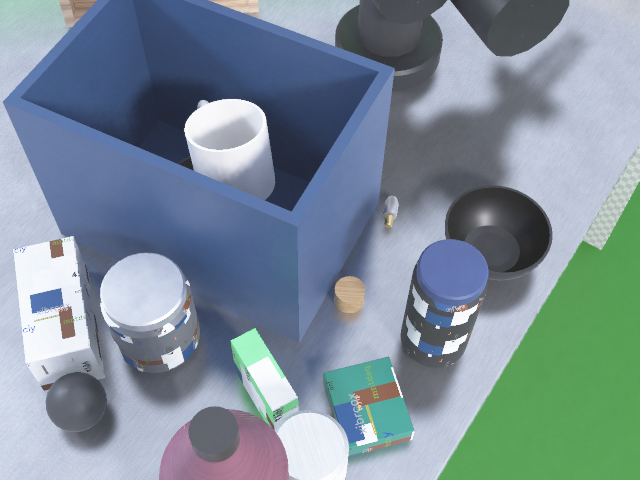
- What's the camera depth reading for the box at (x=263, y=378)? Tell me briefly.
- Depth: 79.0cm.
- What margin of depth does the bowl at (x=501, y=229) have over the jar at (x=150, y=312)? Tell me briefly.
- 17.5cm behind.
- What's the distance to the ball at (x=76, y=402) from the camera position? Tell me briefly.
- Somewhere near 79.6cm.
- What's the range from the camera to the spot at (x=242, y=47)? Answer in a sentence.
- I'd estimate 86.4cm.
- Tell me how far into the scene the spot at (x=28, y=204) sits, measured from the camera. Tell me briefly.
- Depth: 98.1cm.
- Please report the distance between the lens and the spot at (x=514, y=187). Answer in a sentence.
- It's 100.3cm away.
- Relative to the spot at (x=275, y=280), how far back does the spot at (x=496, y=401) sit? Tell me briefly.
- by 89.3cm
